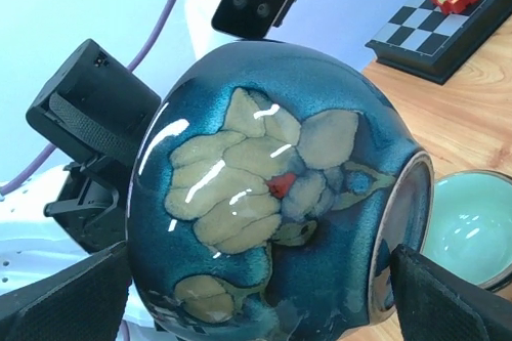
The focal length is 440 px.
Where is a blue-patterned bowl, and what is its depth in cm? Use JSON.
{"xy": [280, 197], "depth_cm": 11.9}
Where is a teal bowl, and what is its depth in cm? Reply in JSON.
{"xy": [484, 233], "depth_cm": 39.8}
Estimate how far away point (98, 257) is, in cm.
12.9
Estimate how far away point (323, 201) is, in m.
0.121
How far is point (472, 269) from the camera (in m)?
0.383
